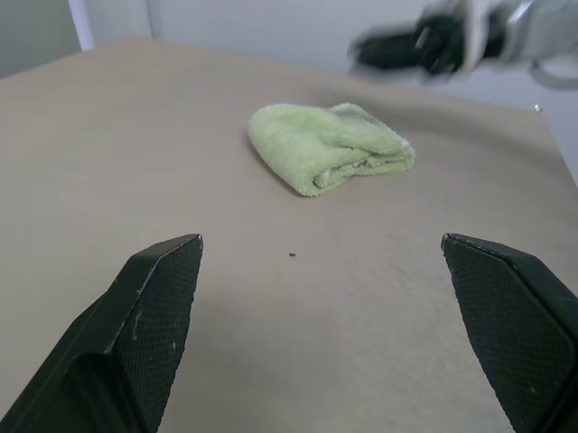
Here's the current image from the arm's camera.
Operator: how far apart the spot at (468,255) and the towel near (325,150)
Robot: About 26.8 centimeters
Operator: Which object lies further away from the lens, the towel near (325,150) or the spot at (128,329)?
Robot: The towel near (325,150)
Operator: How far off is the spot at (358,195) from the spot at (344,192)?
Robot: About 1.4 centimeters
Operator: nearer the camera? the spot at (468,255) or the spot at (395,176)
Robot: The spot at (468,255)
